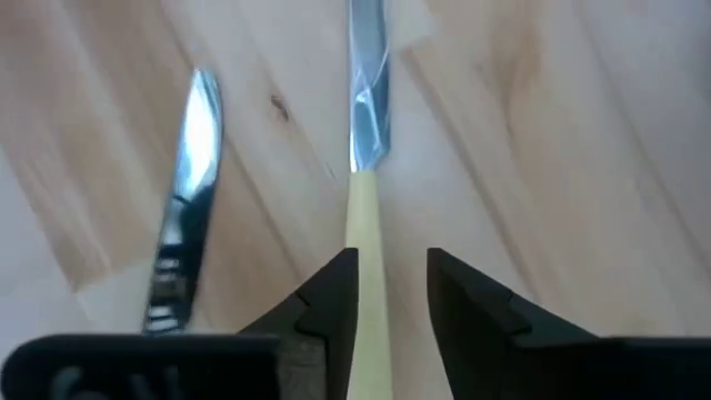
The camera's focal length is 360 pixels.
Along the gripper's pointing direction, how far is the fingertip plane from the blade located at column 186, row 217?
Approximately 1.3 inches.
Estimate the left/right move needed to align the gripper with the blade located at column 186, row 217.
Something like 3.2 inches left.
